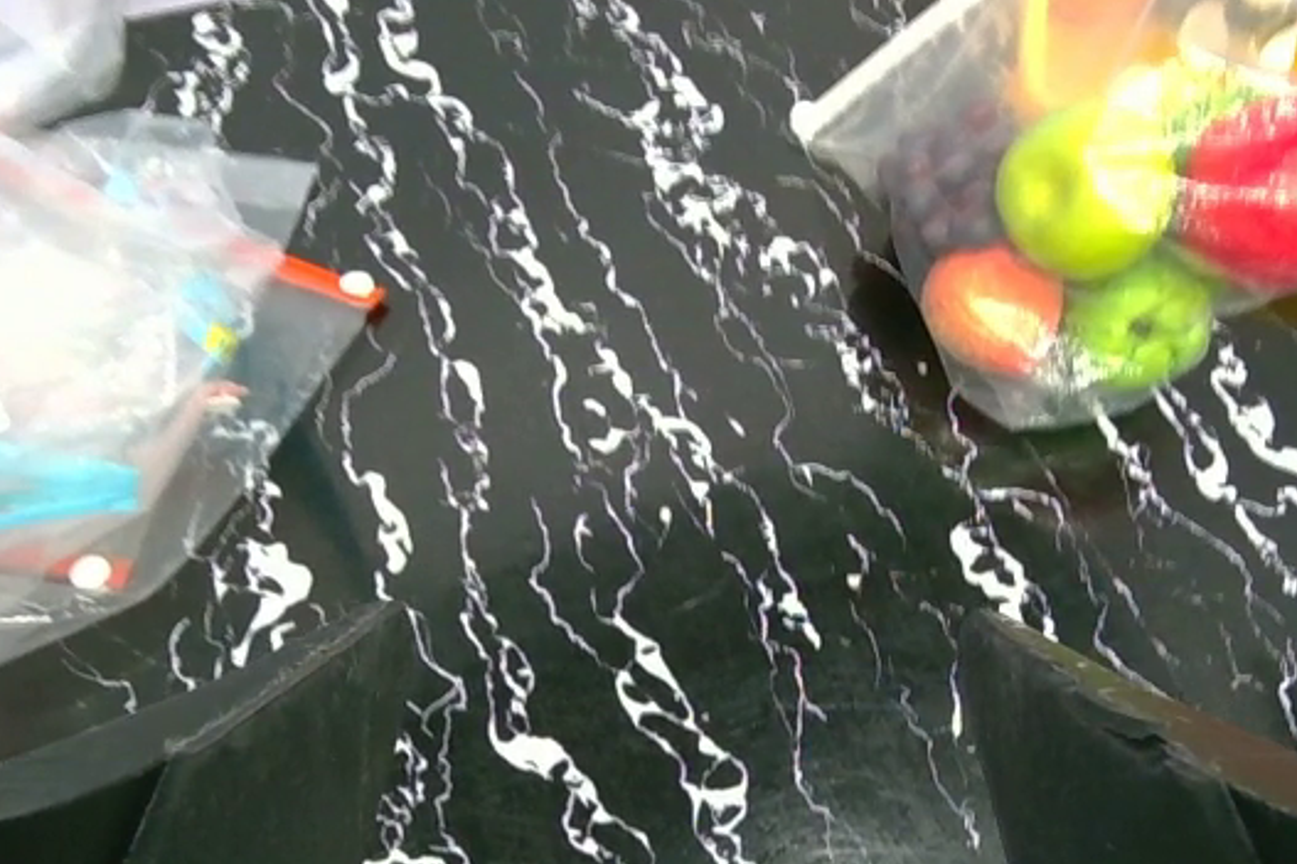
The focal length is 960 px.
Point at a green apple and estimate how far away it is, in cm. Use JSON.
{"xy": [1084, 185], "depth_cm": 39.1}
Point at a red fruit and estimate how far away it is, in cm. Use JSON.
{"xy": [1276, 215], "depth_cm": 37.8}
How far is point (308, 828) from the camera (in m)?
0.094
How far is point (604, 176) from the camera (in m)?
0.541
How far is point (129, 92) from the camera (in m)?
0.559
